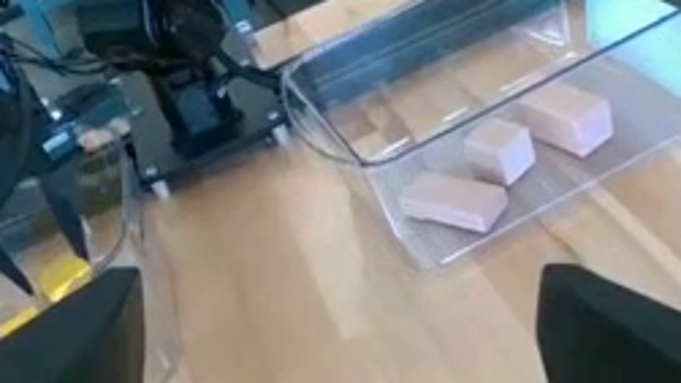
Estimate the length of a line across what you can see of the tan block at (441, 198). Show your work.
True span ≈ 6.1 cm
Endpoints: (405, 190), (500, 212)
Span in the image = sqrt((500 - 405)^2 + (212 - 190)^2) = 98 px
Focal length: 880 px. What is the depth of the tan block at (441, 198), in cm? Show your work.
Distance from the camera = focal length * true span / span in the image = 880 * 6.1 / 98 = 54.8 cm
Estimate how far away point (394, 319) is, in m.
0.516
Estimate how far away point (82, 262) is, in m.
0.660
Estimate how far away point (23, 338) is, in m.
0.082
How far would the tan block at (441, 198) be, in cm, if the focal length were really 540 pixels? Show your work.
Distance from the camera = focal length * true span / span in the image = 540 * 6.1 / 98 = 33.6 cm
